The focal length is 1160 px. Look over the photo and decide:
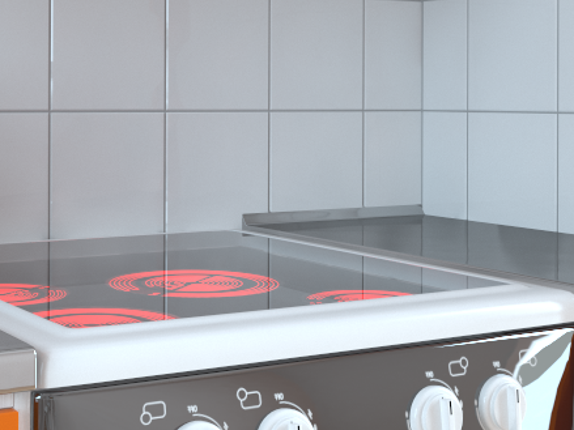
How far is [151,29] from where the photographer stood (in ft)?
5.54

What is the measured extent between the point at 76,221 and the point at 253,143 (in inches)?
12.6

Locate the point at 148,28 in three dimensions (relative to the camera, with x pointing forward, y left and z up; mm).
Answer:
(1687, 204, 275)

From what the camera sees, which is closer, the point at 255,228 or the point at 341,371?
the point at 341,371

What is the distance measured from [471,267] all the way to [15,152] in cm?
64

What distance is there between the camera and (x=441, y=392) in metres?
1.13

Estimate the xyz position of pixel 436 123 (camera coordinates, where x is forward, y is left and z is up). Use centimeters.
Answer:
(197, -25, 15)

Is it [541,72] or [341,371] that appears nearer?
[341,371]

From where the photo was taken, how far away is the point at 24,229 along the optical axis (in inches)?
63.1

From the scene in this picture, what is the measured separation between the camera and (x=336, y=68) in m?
1.89

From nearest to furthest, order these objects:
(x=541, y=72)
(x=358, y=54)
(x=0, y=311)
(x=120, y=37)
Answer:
(x=0, y=311)
(x=120, y=37)
(x=541, y=72)
(x=358, y=54)

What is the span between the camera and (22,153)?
159cm

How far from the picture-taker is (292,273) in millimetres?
1321

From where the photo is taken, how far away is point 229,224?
70.8 inches

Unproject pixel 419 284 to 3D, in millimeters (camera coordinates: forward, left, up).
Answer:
(1264, -138, -72)

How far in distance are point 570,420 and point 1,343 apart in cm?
62

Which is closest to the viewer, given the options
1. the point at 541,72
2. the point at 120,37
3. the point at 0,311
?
the point at 0,311

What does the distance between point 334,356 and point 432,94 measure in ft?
3.18

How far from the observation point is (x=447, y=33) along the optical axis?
193 cm

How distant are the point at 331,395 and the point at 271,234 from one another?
0.69 m

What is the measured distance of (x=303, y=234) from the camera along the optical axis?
1.69 metres

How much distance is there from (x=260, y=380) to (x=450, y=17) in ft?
3.44

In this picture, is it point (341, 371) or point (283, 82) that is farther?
point (283, 82)
